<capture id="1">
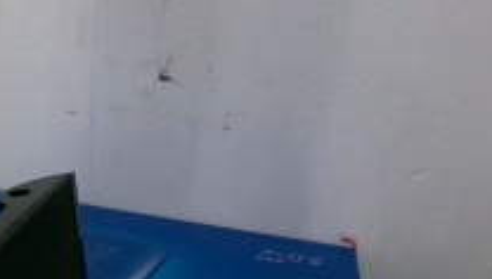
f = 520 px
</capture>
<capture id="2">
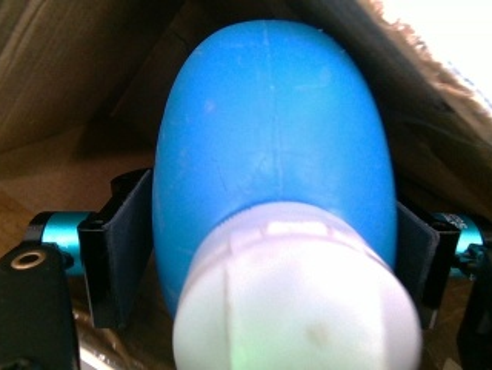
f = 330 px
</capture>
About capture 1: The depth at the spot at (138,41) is 278 mm.
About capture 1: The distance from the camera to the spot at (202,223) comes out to 290 mm.
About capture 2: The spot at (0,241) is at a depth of 78 mm.
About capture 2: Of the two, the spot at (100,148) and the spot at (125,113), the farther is the spot at (125,113).
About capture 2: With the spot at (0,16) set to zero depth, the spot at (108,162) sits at 94 mm.
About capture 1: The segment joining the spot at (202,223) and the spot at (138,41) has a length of 105 mm.
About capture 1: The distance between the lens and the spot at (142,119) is 285 mm.
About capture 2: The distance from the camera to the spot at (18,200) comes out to 94 mm.
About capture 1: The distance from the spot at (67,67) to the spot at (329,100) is 144 mm.
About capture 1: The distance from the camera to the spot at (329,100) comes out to 271 mm.
